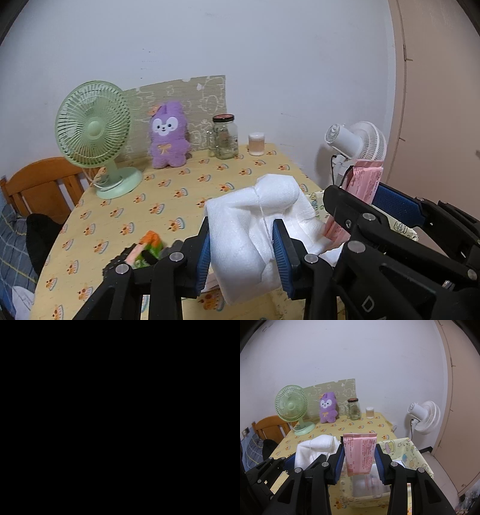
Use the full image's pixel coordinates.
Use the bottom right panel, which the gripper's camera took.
Comparing the pink tissue pack at x=360, y=453 and the table at x=354, y=425, the smaller distance from the camera belongs to the pink tissue pack.
The distance of the spot at x=387, y=433 from the purple plush at x=328, y=410 is about 408 mm.
The camera's distance to the yellow patterned fabric basket at x=412, y=455 comes out to 214 mm.
